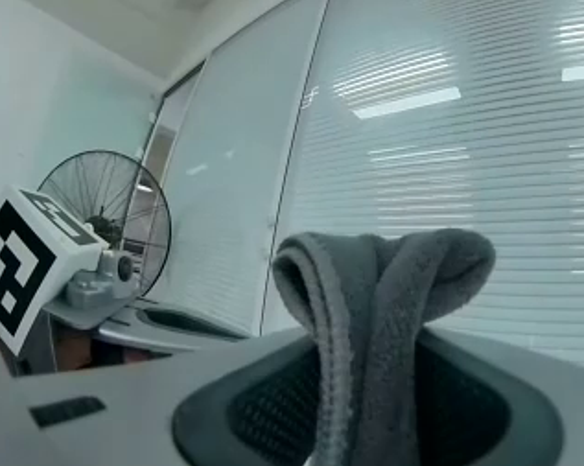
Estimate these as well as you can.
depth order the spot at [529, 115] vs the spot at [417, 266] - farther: The spot at [529, 115]
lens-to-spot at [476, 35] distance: 45.4 centimeters
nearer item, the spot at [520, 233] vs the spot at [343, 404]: The spot at [343, 404]
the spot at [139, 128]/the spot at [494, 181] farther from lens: The spot at [139, 128]
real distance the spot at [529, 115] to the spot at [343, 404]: 58.2 centimeters
